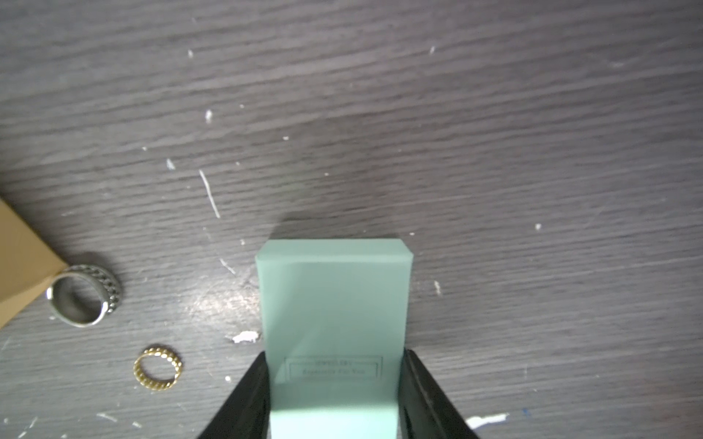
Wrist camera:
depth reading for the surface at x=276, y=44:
3.1 inches.
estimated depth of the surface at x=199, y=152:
3.4 inches.
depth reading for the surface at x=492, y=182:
3.4 inches.
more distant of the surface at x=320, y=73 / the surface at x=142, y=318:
The surface at x=142, y=318.
